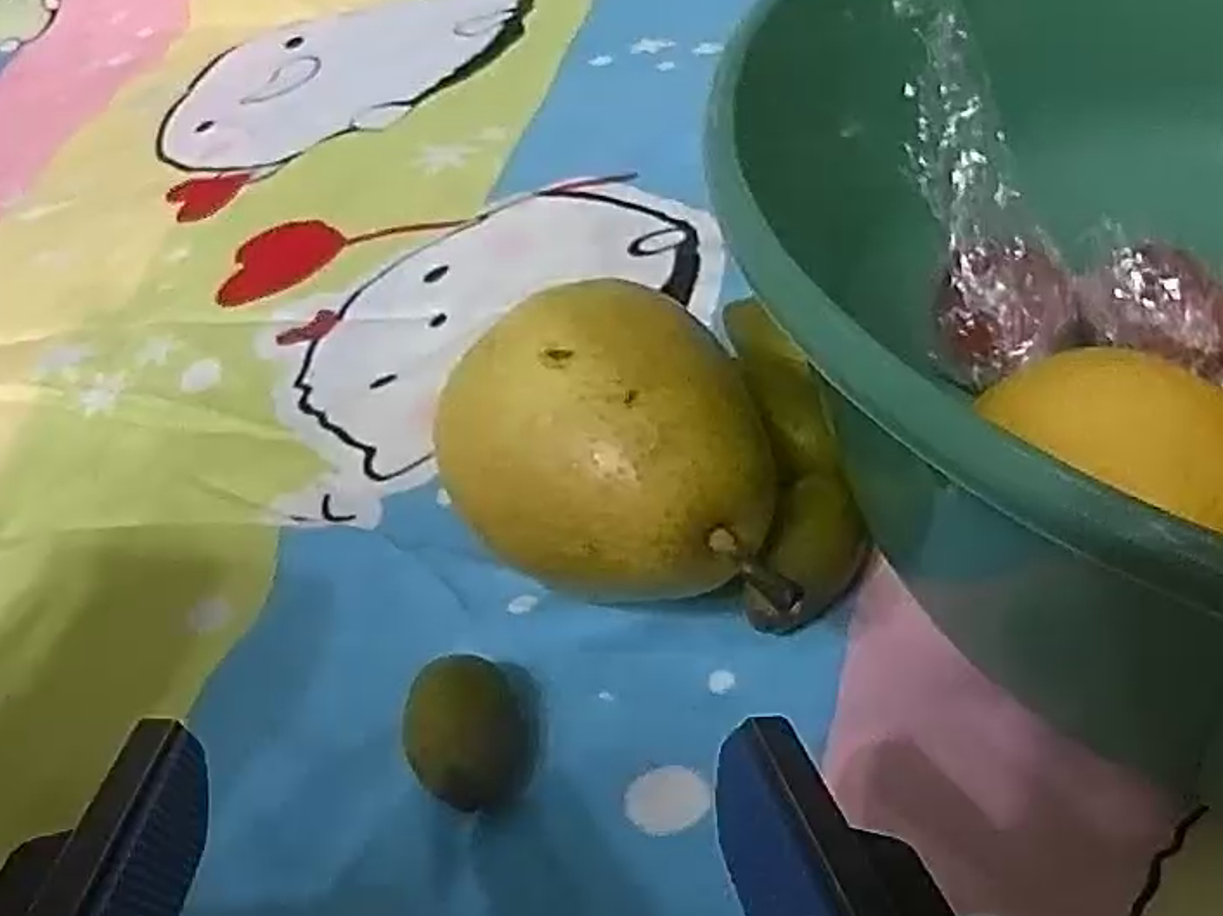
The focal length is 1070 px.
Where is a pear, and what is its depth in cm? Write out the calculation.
Position in the image: (605, 454)
Opposite edges: (489, 330), (734, 575)
Span in pixels = √((734 − 489)² + (575 − 330)²) = 346 px
Physical span ≈ 5.6 cm
Distance from the camera = focal length × physical span ÷ span in pixels = 1070 × 5.6 ÷ 346 = 17.3 cm
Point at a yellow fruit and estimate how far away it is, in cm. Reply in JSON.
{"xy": [1133, 423], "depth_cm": 11.9}
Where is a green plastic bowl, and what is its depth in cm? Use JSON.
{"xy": [1171, 25], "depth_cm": 19.1}
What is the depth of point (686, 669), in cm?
17.7
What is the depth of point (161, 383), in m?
0.294
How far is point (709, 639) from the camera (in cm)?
18.0
